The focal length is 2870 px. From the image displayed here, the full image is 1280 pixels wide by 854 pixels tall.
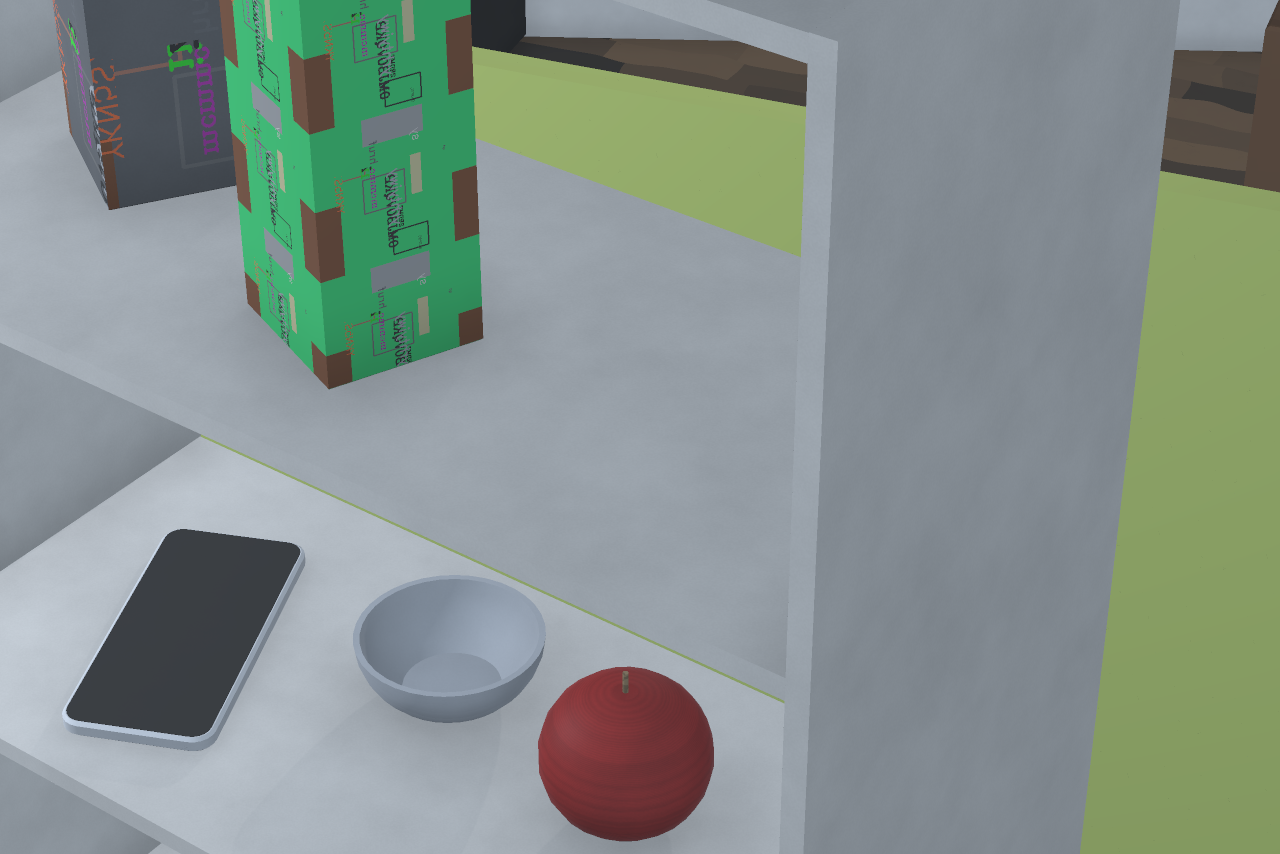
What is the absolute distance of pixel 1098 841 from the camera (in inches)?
71.94

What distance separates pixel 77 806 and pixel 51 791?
0.087 ft

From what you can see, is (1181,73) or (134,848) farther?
(1181,73)

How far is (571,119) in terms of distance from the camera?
1.674 m

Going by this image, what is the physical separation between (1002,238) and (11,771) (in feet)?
2.302

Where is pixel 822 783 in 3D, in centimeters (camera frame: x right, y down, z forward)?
(6.2, 12.2, 97.8)

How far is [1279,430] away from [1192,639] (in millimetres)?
163

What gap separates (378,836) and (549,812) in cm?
7.5

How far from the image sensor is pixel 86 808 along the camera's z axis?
1505 mm

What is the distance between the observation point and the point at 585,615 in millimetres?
1355

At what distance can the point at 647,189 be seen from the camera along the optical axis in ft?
5.515

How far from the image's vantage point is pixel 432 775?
4.144 feet

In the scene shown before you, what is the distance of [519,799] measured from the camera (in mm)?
1250

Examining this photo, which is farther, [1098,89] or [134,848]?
[134,848]

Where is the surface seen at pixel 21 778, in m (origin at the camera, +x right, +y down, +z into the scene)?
(-0.313, 0.178, 1.452)

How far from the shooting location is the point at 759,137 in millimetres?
1633

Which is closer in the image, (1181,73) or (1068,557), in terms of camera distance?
(1068,557)
